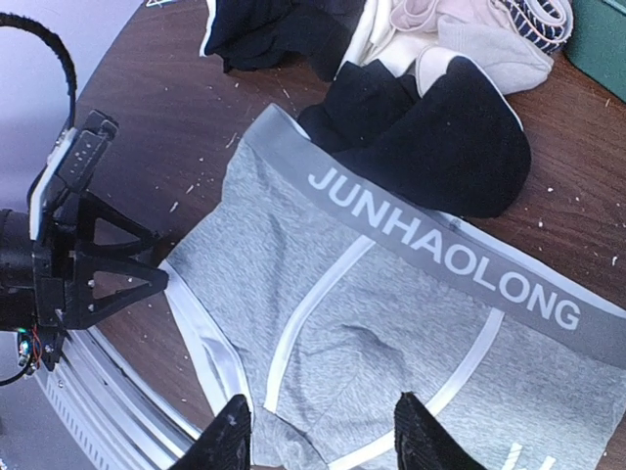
more remote of the spot at pixel (418, 120) and the spot at pixel (221, 217) - the spot at pixel (221, 217)
the spot at pixel (176, 176) camera range - 11 inches
more distant of the spot at pixel (473, 382) / the spot at pixel (310, 406) - the spot at pixel (310, 406)
the spot at pixel (101, 115) depth value - 7 inches
the spot at pixel (310, 406) → the spot at pixel (221, 217) length - 6 inches
camera range to the spot at pixel (450, 102) - 6 inches
real distance the spot at pixel (473, 382) to the spot at pixel (176, 176) - 12 inches
